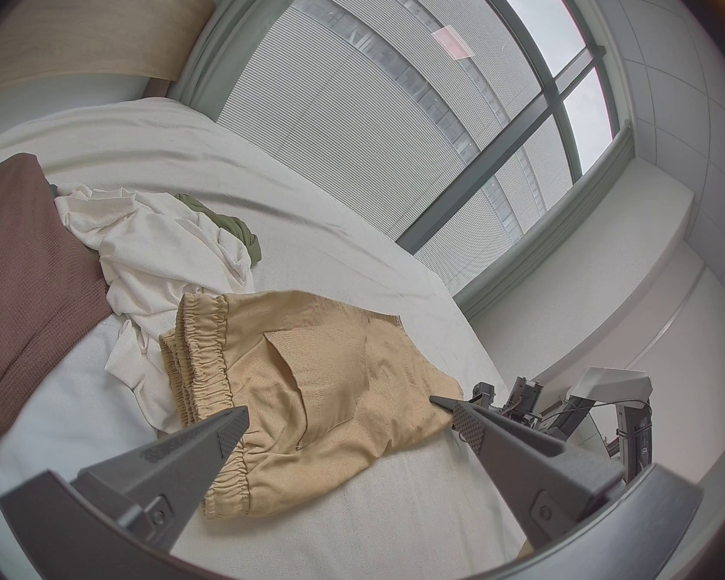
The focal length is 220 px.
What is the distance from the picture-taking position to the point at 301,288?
0.364m

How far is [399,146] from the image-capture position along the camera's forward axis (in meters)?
1.108

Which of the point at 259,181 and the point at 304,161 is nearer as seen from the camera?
the point at 259,181

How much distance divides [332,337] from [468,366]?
640 mm

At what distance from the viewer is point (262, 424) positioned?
0.433ft

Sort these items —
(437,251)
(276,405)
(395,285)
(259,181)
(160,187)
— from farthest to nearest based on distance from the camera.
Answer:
(437,251)
(395,285)
(259,181)
(160,187)
(276,405)

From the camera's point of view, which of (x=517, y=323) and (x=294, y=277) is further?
(x=517, y=323)

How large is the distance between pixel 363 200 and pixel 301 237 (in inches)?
34.96

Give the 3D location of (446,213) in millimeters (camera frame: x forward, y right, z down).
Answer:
(1333, 538, -487)

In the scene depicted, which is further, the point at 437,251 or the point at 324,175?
the point at 437,251

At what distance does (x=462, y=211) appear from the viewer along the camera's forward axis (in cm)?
136.3

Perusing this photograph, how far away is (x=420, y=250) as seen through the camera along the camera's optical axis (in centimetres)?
149.8

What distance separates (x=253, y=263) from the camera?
311 mm

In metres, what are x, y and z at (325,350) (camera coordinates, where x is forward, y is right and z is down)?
(0.232, -0.040, 0.065)

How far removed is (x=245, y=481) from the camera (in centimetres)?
9.8

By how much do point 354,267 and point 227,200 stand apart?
34.2 centimetres

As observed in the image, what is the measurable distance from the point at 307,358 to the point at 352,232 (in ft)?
2.228

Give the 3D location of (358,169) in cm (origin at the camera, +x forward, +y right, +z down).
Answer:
(113.2, -1.5, -66.8)

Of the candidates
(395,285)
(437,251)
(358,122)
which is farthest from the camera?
(437,251)

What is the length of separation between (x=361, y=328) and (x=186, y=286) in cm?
25.9

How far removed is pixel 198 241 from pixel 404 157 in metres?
1.262

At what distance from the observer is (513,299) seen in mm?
1803

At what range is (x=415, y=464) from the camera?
26.7 cm
